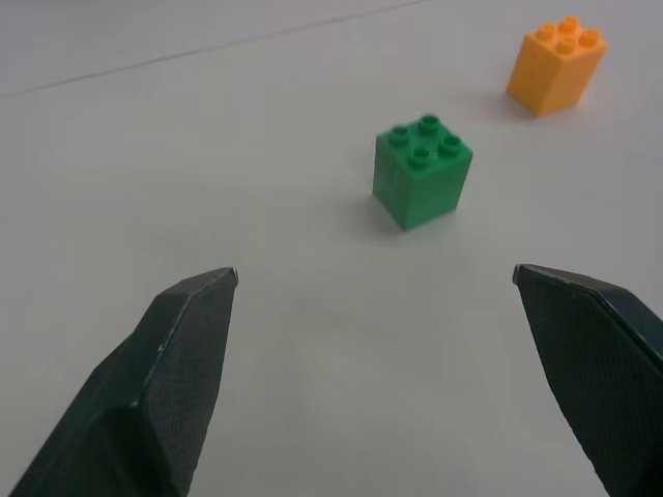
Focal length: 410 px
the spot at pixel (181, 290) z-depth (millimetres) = 77
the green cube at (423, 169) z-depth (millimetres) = 166
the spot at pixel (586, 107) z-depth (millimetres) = 233
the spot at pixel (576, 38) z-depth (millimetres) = 214
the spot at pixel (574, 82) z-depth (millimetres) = 223
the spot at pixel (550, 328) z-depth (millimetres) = 86
